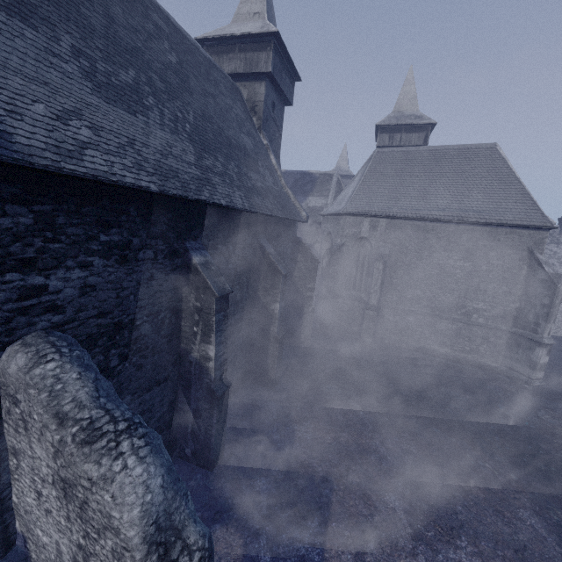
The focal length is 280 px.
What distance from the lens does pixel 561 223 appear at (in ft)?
86.2

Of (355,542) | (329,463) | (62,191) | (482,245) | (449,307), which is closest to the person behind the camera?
(62,191)

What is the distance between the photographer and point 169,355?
6832mm

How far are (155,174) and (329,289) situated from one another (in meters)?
14.0

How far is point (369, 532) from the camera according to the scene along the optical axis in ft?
20.6

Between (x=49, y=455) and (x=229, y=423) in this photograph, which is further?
(x=229, y=423)

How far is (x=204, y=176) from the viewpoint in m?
7.16

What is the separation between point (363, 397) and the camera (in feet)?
37.7

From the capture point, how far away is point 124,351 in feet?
18.1

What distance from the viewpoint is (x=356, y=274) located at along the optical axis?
59.2 ft

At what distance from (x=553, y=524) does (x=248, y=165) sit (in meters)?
13.9

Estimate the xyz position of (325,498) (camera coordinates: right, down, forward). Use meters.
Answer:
(1.10, 5.41, 6.99)

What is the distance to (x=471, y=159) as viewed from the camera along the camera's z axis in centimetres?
1620

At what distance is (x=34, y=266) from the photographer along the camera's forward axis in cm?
386

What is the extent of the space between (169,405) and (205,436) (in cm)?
126

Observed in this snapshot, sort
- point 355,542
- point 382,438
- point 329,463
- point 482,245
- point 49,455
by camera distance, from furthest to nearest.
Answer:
point 482,245 > point 382,438 > point 329,463 > point 355,542 > point 49,455

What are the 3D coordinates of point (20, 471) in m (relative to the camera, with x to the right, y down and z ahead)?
(-3.53, 2.59, 3.80)

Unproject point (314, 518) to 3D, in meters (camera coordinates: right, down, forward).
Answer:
(0.78, 5.47, 6.48)

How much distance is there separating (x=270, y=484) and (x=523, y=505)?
260 inches

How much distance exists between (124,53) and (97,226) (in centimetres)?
476

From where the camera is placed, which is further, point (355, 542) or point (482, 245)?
point (482, 245)

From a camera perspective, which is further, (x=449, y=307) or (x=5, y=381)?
(x=449, y=307)

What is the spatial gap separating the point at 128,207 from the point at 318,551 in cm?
782
